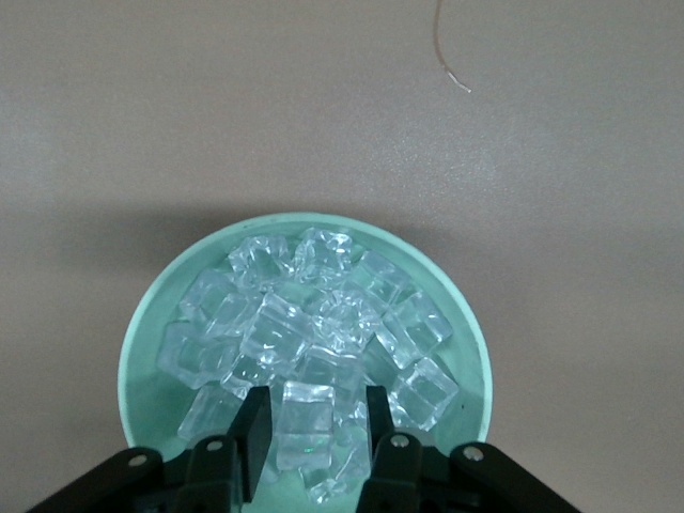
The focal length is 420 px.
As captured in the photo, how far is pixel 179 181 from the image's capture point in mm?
189

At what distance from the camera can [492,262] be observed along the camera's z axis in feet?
0.631

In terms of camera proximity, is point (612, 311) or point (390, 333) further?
point (612, 311)

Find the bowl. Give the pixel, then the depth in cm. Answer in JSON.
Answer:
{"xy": [143, 326], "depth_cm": 14.9}

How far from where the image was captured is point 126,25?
0.179 metres

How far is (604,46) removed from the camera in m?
0.178

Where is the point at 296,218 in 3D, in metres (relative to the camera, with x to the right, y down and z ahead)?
(-0.017, -0.014, 0.151)

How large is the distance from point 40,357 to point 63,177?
8.9 centimetres

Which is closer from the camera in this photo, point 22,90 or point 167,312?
point 167,312

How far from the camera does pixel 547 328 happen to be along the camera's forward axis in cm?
19.6

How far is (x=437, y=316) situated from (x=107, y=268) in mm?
154

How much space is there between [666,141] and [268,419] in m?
0.208

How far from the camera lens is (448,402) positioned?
6.55 inches

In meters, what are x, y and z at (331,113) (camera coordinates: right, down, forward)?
(-0.006, -0.064, 0.184)

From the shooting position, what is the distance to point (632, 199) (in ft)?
0.614

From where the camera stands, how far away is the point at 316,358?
6.75 inches

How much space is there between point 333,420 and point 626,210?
0.532 ft
